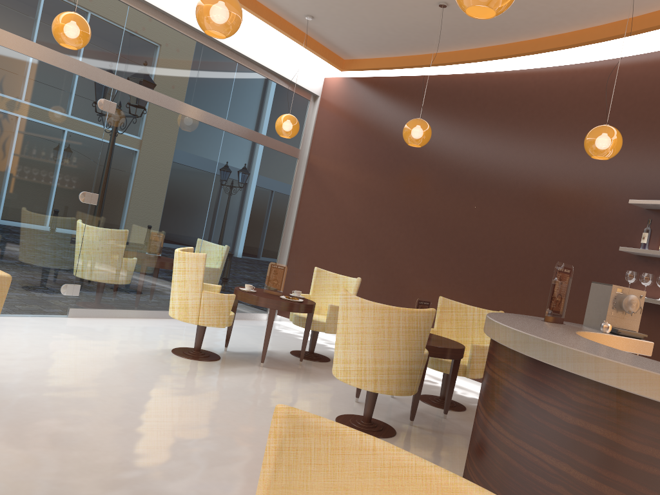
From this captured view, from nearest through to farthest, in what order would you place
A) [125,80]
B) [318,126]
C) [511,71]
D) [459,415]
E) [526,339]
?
[526,339]
[459,415]
[125,80]
[511,71]
[318,126]

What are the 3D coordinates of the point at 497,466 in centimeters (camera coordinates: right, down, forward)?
(82, 107, 279)

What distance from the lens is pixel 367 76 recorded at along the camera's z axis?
27.9 feet

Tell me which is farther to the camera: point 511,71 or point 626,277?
point 511,71

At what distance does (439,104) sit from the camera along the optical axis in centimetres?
748

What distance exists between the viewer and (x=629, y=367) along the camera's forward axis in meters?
2.18

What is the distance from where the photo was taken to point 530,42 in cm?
637

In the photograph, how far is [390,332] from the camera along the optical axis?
404 cm

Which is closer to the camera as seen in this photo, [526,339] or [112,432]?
[526,339]

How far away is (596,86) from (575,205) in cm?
129

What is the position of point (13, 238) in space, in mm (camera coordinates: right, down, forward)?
(-3071, -84, 5541)

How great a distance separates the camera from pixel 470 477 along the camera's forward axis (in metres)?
3.12

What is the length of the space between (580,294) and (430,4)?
11.1 ft

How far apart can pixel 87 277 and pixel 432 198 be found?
13.9 feet

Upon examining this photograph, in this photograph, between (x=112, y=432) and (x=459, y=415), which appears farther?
(x=459, y=415)

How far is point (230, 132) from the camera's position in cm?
751

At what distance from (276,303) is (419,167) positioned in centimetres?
305

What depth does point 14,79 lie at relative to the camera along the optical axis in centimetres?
532

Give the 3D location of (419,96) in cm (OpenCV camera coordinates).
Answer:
(120, -204, 770)

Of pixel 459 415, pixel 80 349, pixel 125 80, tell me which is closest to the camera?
pixel 80 349

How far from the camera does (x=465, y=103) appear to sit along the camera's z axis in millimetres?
7244

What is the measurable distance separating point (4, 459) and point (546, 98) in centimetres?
613

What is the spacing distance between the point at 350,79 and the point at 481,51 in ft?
7.13
